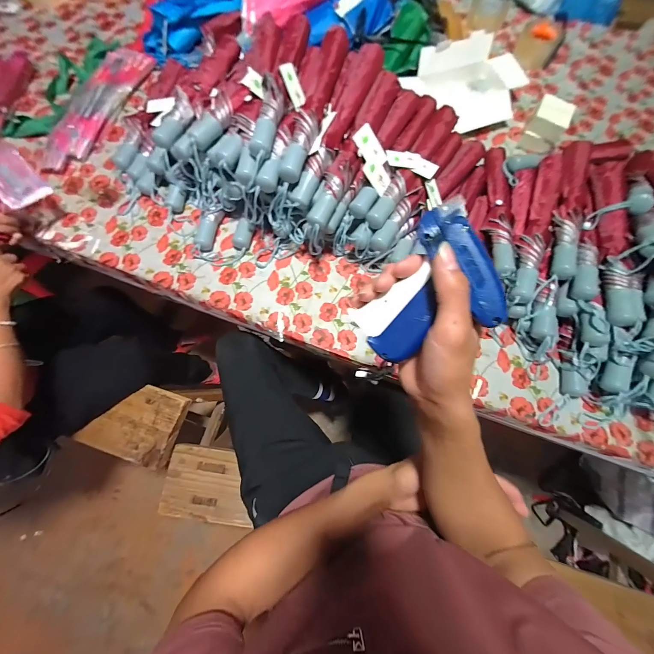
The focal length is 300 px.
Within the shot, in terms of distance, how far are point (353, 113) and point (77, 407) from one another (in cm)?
92.6

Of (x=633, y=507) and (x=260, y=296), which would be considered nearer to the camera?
(x=260, y=296)

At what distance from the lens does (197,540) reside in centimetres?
117.3

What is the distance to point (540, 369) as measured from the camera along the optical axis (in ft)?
1.899

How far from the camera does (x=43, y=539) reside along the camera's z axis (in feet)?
3.652

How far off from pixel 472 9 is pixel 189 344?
4.906 feet

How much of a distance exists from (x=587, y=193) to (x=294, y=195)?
1.919 ft

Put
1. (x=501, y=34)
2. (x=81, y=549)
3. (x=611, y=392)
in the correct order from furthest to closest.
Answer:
1. (x=81, y=549)
2. (x=501, y=34)
3. (x=611, y=392)

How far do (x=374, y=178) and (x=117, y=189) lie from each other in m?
0.600

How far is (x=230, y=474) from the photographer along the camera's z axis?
2.026 ft

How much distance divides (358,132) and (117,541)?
1571 mm

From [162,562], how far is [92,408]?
78.6 centimetres

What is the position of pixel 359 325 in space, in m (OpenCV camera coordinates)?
(0.030, -0.001, 0.279)

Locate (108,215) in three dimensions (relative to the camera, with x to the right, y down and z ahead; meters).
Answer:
(-0.498, -0.254, 0.675)

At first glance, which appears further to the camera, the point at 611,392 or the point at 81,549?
the point at 81,549

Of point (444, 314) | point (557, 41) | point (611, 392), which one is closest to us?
point (444, 314)

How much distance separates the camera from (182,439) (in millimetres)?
1000

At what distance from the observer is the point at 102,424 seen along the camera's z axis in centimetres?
74.4

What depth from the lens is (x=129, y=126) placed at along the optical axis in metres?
0.700

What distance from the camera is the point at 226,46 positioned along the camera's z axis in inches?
26.59

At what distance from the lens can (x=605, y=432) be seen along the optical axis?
0.537m

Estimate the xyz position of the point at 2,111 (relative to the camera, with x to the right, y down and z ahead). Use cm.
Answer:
(-79.8, -53.0, 73.0)

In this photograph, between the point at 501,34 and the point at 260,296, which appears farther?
the point at 501,34
